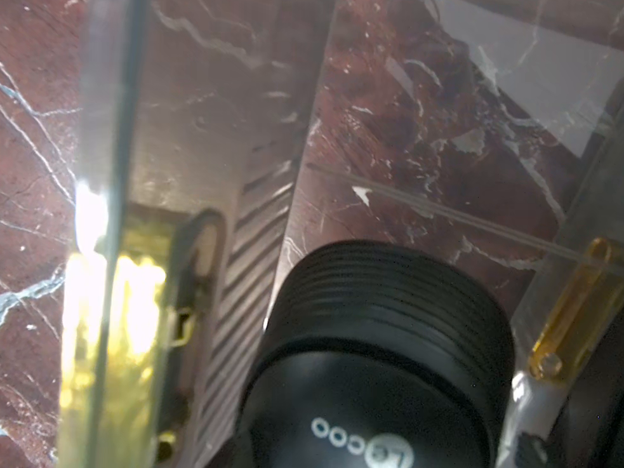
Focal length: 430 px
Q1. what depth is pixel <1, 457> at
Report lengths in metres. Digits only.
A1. 0.248

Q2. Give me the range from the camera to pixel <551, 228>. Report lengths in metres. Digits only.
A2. 0.175

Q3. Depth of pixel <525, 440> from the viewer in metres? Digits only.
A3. 0.090

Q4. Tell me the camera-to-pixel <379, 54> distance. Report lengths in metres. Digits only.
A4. 0.159

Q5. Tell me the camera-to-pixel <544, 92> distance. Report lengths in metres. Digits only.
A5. 0.156

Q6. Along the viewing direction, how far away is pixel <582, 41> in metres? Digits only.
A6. 0.148

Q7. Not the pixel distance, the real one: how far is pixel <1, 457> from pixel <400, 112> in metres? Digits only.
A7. 0.253

